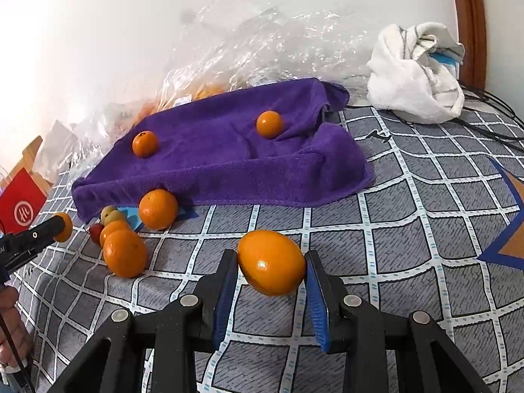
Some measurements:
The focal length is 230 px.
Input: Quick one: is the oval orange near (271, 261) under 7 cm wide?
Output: Yes.
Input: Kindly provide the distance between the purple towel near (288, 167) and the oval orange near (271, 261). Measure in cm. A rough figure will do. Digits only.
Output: 9
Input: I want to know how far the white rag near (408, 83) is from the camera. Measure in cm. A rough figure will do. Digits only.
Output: 20
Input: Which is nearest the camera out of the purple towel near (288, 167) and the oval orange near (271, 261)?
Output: oval orange
